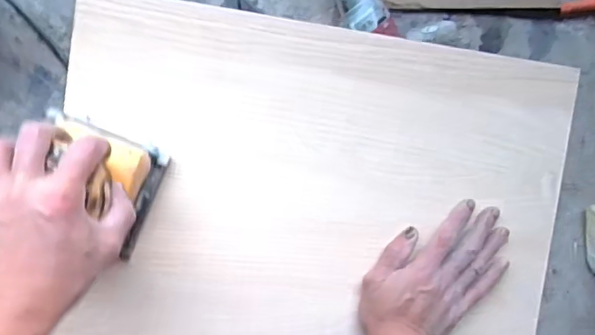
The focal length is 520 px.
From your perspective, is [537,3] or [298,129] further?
[537,3]

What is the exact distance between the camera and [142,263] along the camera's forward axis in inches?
20.00

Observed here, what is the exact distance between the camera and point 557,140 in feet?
1.781

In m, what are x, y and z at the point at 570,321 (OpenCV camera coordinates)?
(0.497, 0.280, 0.938)

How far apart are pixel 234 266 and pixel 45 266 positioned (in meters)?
0.210

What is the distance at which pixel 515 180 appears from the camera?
1.774ft

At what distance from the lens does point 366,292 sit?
1.698ft

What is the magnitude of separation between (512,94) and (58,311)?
46.0cm

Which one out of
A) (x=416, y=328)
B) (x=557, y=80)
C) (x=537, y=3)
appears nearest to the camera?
(x=416, y=328)

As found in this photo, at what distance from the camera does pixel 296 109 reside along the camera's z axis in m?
0.512

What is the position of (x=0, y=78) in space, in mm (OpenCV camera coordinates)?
(-463, -139, 829)

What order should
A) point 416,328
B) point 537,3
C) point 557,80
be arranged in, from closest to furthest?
1. point 416,328
2. point 557,80
3. point 537,3

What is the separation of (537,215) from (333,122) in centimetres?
23.4

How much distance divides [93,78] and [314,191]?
0.233 metres

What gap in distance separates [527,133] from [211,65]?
33.2 centimetres

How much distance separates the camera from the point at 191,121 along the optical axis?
0.507 m

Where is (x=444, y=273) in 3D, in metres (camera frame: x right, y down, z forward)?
(0.145, 0.104, 0.511)

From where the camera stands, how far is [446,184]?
0.530m

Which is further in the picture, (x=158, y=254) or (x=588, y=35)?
(x=588, y=35)

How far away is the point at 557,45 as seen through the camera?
3.029 feet

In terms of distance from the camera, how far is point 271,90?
0.510 m

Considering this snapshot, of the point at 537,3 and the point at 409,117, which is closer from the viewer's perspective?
the point at 409,117

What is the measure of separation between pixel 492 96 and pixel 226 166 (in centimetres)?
28.2
